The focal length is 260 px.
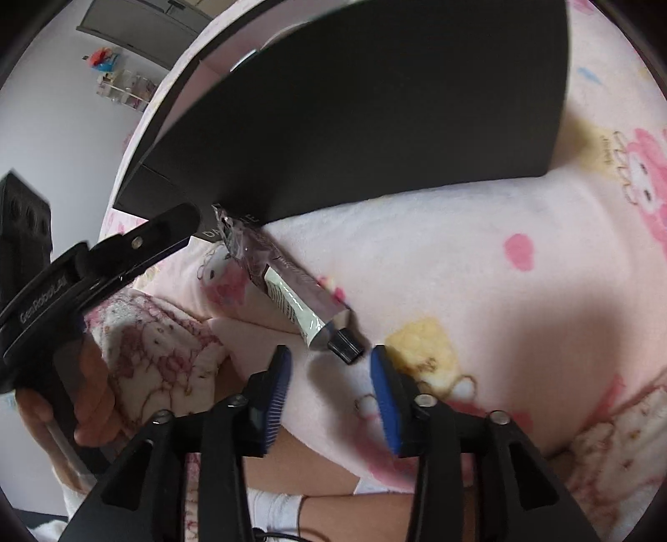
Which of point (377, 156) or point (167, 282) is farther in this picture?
point (167, 282)

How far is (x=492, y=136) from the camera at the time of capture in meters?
0.076

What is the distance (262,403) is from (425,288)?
0.263 feet

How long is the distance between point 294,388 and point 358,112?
13.7 centimetres

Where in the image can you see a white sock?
[275,509]

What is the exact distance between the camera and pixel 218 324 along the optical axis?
0.598ft

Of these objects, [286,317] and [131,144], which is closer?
[286,317]

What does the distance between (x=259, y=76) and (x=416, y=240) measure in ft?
0.310

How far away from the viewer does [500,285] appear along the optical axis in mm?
88

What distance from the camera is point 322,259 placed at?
14.0cm

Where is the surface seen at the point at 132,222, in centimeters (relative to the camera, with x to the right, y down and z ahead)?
(-38.3, -12.1, 37.6)

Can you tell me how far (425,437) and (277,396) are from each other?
54mm

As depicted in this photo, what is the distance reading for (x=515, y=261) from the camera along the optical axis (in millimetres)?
87

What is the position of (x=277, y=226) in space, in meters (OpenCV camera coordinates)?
(-0.035, -0.038, 0.164)

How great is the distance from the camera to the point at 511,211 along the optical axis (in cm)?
9.2

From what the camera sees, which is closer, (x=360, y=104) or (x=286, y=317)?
(x=360, y=104)

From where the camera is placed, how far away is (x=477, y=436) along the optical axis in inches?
2.54

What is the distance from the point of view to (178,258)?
239 mm
